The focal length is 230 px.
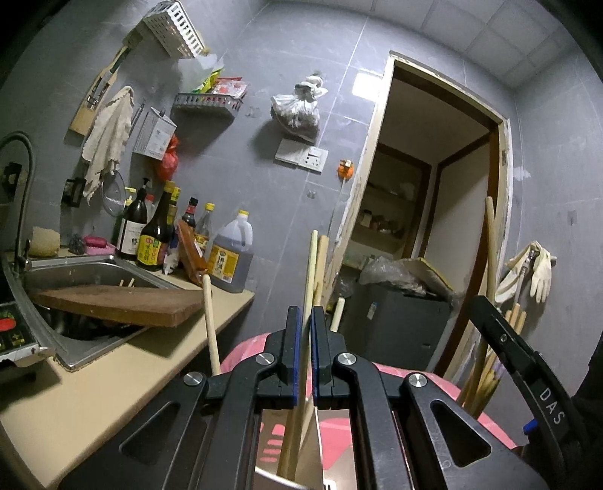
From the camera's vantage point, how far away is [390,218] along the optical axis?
2052 millimetres

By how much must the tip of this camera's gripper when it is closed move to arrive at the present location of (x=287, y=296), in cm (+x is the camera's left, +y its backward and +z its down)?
(5.1, -64.5, 10.6)

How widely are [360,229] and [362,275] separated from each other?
2.468ft

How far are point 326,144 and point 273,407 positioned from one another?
0.821 metres

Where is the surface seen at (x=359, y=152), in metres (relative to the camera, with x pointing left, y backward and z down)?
(-0.203, -0.755, -0.363)

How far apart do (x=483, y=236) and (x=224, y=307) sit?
1.138 meters

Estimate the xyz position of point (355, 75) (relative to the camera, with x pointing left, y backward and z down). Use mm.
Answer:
(-219, -737, -745)

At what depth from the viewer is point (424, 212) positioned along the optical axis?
74.91 inches

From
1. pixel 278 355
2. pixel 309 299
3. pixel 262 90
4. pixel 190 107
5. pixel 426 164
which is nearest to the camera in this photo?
pixel 278 355

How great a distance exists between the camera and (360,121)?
74.8 cm

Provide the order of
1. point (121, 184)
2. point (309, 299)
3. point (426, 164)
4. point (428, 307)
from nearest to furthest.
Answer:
point (309, 299)
point (121, 184)
point (428, 307)
point (426, 164)

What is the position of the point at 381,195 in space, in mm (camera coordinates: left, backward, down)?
(-740, -2045, -550)

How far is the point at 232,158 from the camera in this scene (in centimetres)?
75.7

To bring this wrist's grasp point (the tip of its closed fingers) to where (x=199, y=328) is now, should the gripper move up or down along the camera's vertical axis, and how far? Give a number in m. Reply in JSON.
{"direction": "down", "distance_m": 0.106}

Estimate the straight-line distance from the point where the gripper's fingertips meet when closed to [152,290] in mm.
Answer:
435

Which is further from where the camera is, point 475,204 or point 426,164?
point 426,164

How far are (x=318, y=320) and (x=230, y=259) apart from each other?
23.87 inches

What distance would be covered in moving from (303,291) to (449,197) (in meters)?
1.536

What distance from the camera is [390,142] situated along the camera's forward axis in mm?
1930

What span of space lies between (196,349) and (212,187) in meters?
0.608

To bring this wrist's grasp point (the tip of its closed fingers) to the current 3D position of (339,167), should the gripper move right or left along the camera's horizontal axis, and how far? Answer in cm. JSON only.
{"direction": "right", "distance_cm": 12.5}

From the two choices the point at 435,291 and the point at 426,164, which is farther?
the point at 426,164

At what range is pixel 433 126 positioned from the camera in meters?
1.489

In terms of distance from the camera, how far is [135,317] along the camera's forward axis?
0.238 meters

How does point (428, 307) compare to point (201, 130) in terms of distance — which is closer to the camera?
point (201, 130)

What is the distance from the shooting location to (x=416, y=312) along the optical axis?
1.140m

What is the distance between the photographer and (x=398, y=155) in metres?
1.975
